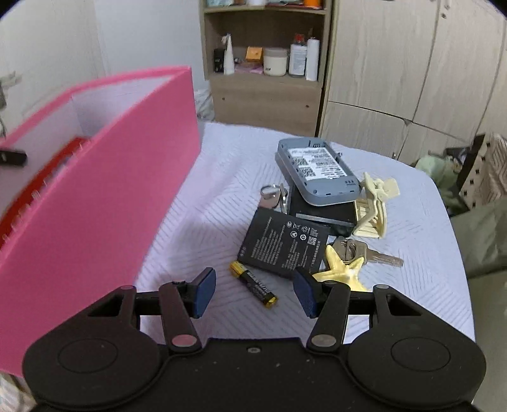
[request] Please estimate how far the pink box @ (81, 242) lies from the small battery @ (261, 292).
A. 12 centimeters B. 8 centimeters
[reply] A.
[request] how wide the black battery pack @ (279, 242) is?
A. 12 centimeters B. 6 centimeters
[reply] B.
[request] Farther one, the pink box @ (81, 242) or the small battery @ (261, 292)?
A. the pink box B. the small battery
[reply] B.
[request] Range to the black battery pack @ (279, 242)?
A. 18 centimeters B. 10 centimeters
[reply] A.
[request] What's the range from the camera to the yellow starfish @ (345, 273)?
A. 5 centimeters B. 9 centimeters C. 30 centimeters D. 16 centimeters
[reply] D.
